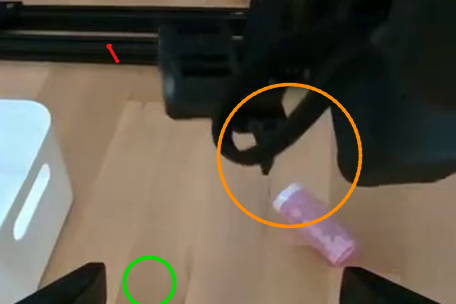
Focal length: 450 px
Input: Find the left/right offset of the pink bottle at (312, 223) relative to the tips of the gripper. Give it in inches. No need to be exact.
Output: For the fingers to line up with the pink bottle at (312, 223), the hand should shift 3 inches to the right.
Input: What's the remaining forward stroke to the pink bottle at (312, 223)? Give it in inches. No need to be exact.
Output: Measured along the approach axis, the fingertips are short of the pink bottle at (312, 223) by 8 inches.
